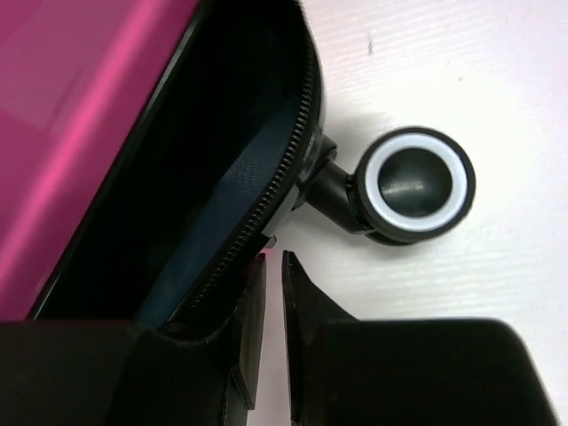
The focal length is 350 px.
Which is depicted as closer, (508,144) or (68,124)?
(68,124)

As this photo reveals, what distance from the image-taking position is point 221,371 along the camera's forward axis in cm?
6.5

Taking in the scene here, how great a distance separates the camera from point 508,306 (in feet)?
0.623

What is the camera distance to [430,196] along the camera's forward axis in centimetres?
15.7

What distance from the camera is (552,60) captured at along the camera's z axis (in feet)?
0.650

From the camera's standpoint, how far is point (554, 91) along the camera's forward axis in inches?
7.73

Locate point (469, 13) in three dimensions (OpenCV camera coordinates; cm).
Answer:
(11.1, -12.2, 20.9)

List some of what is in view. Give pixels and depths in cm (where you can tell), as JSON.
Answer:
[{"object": "black wheel", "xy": [417, 184]}, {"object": "zipper", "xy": [286, 182], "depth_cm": 11.5}]

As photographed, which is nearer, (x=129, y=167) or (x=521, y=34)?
(x=129, y=167)

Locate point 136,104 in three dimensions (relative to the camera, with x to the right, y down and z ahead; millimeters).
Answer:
(-42, -31, 97)

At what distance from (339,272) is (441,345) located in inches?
7.00

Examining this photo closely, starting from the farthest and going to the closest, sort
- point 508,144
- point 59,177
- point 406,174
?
point 508,144
point 406,174
point 59,177

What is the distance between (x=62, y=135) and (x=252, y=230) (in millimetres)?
59

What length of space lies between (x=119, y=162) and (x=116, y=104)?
0.016m

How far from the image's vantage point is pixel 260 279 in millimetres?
131

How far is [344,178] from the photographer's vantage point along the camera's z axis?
0.174m

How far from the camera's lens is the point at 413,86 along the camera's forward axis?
210 millimetres

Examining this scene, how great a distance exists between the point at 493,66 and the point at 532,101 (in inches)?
1.20
